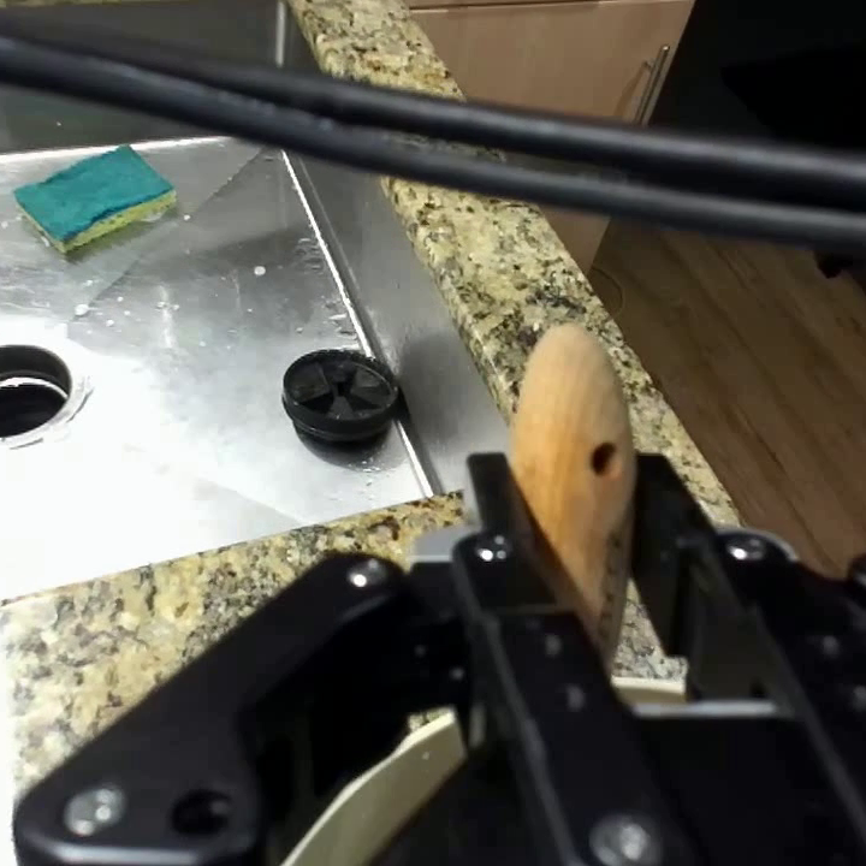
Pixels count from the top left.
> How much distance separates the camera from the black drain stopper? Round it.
65 centimeters, roughly.
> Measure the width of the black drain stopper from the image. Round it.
I'd say 8 centimeters.
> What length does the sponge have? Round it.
I make the sponge about 11 centimeters.
